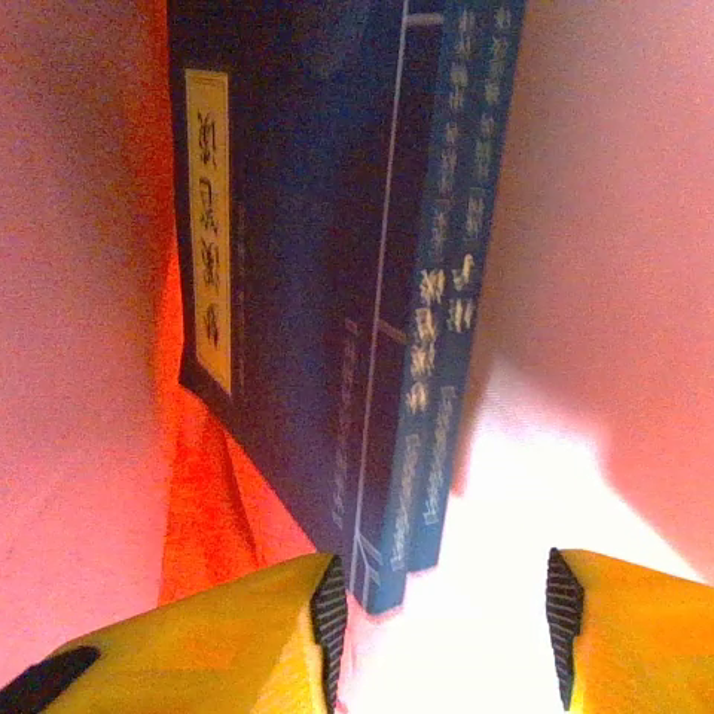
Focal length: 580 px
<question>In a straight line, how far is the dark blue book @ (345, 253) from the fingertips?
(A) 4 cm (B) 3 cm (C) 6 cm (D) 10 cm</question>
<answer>C</answer>
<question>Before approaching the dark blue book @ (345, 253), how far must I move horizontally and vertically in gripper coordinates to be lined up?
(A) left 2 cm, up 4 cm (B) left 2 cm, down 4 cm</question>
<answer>A</answer>
